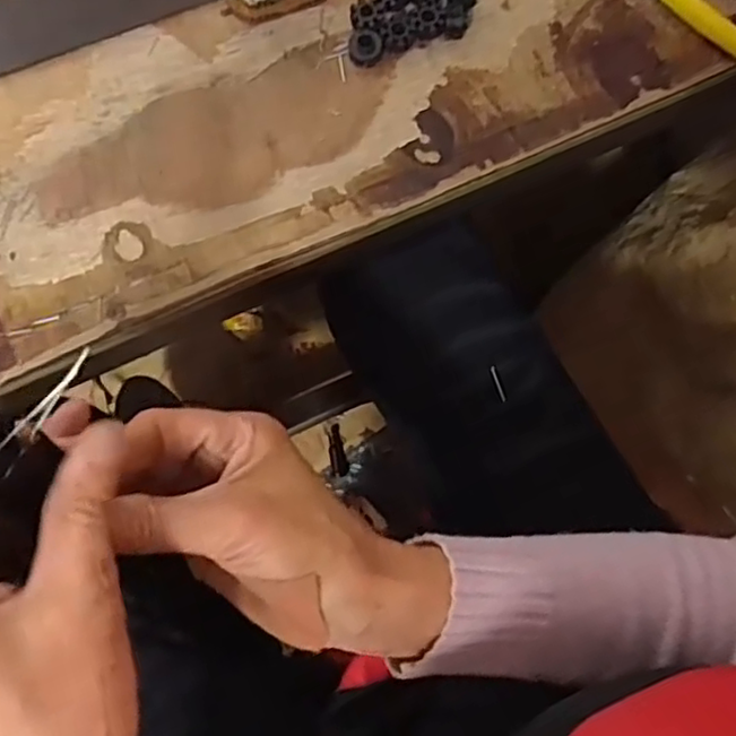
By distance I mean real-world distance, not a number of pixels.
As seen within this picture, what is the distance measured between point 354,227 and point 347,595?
7.56 inches

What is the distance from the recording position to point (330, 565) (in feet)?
0.933

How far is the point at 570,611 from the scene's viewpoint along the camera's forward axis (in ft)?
1.073

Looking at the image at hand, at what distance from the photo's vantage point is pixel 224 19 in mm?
411

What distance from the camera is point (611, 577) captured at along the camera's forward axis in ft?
1.125

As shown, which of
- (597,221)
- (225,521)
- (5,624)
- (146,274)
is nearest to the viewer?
(5,624)

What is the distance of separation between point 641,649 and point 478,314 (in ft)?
0.619

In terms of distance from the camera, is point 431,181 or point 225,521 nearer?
point 225,521

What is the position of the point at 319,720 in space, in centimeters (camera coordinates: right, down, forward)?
(-2.7, 20.1, 43.9)

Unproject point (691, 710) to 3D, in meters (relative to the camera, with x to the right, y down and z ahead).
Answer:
(0.106, 0.112, 0.248)

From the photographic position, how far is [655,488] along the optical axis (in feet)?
2.174

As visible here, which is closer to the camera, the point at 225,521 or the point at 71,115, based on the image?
the point at 225,521

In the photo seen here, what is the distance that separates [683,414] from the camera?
1.953 ft

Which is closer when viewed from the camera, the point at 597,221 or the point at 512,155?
the point at 512,155

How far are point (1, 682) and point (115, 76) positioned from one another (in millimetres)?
314

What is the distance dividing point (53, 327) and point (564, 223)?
31.16 inches

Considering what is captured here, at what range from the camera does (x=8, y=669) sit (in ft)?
0.734

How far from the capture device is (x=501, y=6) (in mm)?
410

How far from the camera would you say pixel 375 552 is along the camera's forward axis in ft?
0.985

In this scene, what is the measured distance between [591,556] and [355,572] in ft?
0.408

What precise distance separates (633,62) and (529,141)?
7.7 cm

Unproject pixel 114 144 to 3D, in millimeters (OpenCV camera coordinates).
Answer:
(-138, -122, 401)

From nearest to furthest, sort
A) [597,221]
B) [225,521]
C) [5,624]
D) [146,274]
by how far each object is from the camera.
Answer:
1. [5,624]
2. [225,521]
3. [146,274]
4. [597,221]
